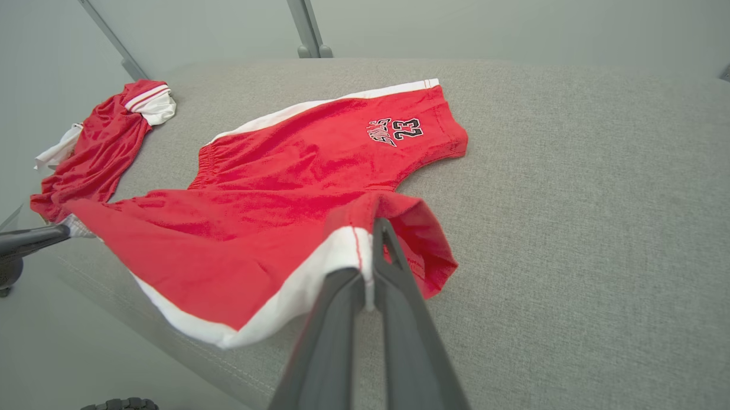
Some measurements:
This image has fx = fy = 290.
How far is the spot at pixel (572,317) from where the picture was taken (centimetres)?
Approximately 20.1 cm.
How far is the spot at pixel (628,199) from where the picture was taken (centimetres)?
Approximately 23.8 cm.
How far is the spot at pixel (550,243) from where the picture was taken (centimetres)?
Approximately 22.9 cm.
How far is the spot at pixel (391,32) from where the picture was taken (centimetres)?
Approximately 69.4 cm.
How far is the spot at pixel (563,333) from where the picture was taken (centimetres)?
Approximately 19.7 cm.
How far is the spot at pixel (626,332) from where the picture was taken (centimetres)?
Approximately 18.9 cm.
